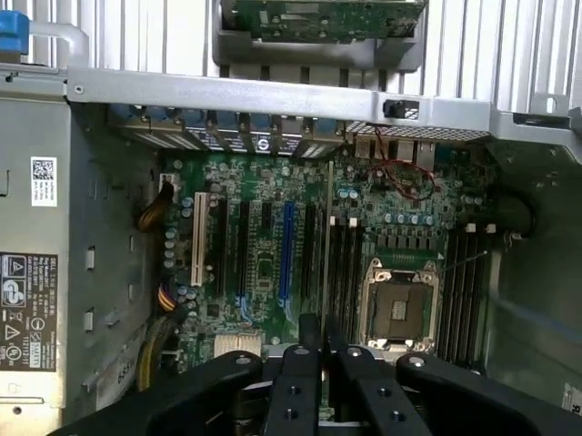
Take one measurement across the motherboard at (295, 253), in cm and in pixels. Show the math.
True size ≈ 27.8 cm
Edges: (162, 260), (446, 247)
Size in pixels = √((446 − 162)² + (260 − 247)²) = 284 px
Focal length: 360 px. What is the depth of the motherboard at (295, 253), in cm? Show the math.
Distance = focal length × true size / size in pixels = 360 × 27.8 / 284 = 35.2 cm
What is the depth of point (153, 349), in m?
0.26
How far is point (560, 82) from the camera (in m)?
0.37
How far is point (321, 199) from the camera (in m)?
0.35
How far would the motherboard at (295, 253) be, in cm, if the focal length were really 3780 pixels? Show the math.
Distance = focal length × true size / size in pixels = 3780 × 27.8 / 284 = 370.0 cm
